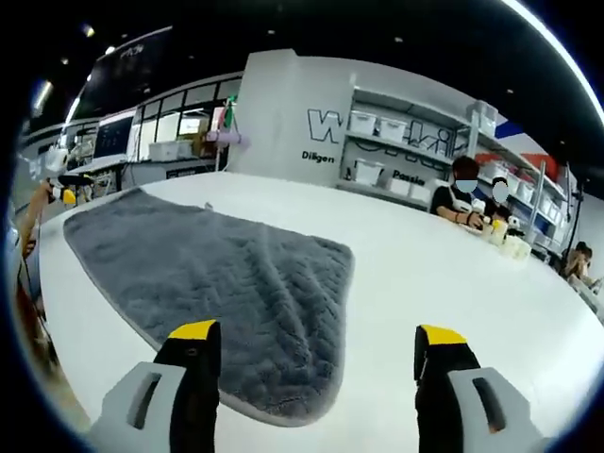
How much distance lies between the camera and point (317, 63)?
2.12 metres

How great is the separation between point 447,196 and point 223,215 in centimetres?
141.6

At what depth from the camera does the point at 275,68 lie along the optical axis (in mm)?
2154

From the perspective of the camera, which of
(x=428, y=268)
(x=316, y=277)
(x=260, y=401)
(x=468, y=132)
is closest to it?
(x=260, y=401)

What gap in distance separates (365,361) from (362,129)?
218.9 cm

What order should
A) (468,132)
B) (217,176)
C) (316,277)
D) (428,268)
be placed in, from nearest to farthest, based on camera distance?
1. (316,277)
2. (428,268)
3. (217,176)
4. (468,132)

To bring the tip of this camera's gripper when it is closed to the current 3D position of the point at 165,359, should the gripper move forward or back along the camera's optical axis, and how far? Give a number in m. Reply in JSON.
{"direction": "back", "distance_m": 0.065}

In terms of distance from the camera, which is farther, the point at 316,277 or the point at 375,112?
the point at 375,112

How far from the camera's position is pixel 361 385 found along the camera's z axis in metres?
0.12

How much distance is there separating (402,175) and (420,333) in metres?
2.82

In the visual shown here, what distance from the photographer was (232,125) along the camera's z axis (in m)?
2.24

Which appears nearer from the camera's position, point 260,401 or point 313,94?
point 260,401

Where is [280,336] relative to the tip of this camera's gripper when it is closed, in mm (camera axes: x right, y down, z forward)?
(-40, 35, 34)

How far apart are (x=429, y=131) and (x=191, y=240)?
118.99 inches

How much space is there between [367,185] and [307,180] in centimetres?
99.6

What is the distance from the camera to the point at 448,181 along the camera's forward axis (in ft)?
7.59

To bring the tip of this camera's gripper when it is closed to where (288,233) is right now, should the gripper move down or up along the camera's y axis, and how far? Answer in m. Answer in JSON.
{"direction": "up", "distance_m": 0.059}

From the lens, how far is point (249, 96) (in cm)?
235.1

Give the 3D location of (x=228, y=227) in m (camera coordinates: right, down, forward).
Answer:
(-0.158, -0.015, 0.352)

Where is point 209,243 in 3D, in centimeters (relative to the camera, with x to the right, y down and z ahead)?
(-16.6, 1.2, 28.9)

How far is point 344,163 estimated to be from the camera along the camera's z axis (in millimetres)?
2569

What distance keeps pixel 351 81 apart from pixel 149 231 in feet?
7.46

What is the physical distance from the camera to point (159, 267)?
206 millimetres

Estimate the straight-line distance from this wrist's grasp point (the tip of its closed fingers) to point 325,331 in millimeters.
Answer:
58

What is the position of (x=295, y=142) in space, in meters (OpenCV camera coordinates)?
(-0.246, -1.331, 2.615)

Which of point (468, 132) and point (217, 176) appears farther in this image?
point (468, 132)

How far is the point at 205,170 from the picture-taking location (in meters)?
2.47
